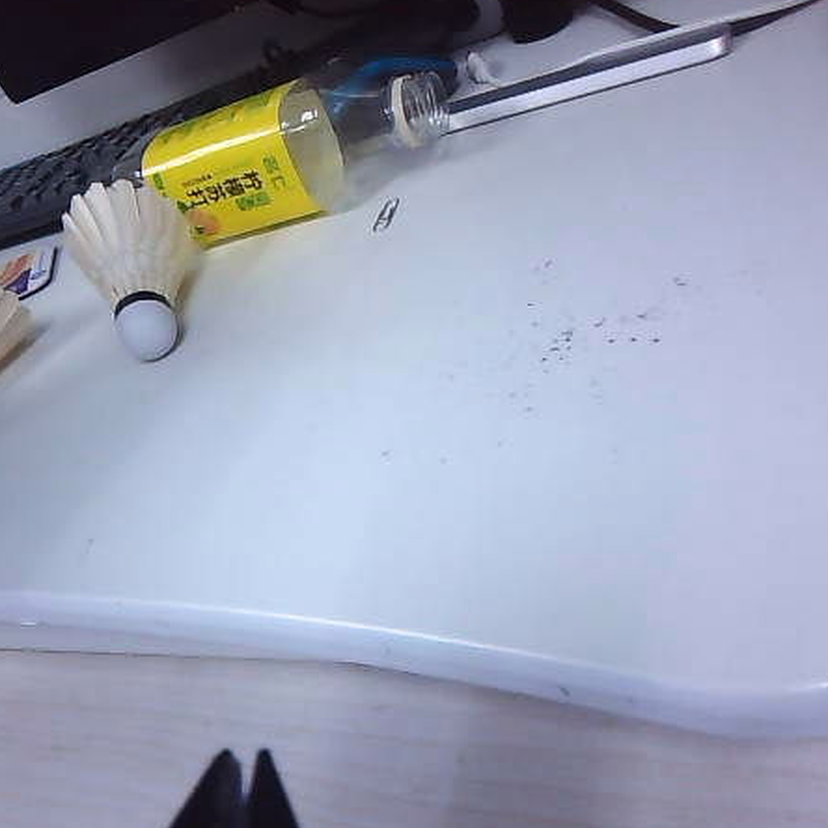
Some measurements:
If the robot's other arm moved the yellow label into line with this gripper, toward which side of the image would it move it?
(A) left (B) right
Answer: (B)
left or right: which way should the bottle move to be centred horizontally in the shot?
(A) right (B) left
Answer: (A)
